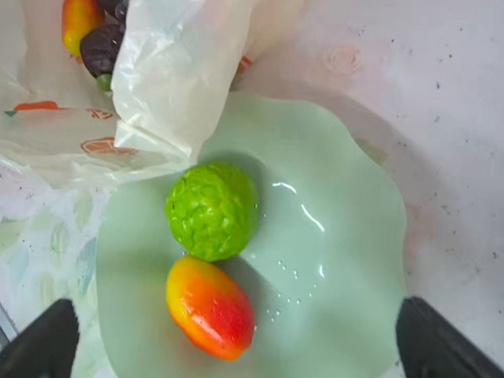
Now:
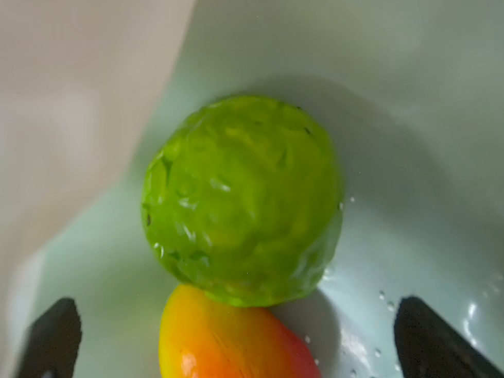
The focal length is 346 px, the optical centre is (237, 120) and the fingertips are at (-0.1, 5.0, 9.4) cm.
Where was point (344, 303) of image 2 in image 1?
[263, 272]
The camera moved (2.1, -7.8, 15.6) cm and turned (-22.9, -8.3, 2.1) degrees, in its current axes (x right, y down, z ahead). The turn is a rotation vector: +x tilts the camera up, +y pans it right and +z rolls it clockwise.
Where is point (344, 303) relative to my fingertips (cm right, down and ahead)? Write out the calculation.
Match in image 1: (263, 272)
Lens distortion: small
Without the rotation = (263, 272) rotated by (22.9, 8.3, -2.1) degrees = (313, 124)
Parallax in y = 124 − 303 = -179 px
Pixels from centre = 124 − 120 = 4 px
Depth = (focal length × move down − pixels from centre × move ahead) / parallax = (346 × (-7.8) − 4 × 15.6) / (-179) = (-2698.8 − 62.4) / (-179) = -2761.2 / (-179) = 15.4 cm
Right of the camera ≈ 4.8 cm
Down from the camera ≈ 7.6 cm
From the fingertips = (right, down, depth) − fingertips = (4.8, 7.6, 15.4) − (-0.1, 5.0, 9.4) = (4.9, 2.6, 6.0) cm
If I closed now, would that point be between the fingertips? no
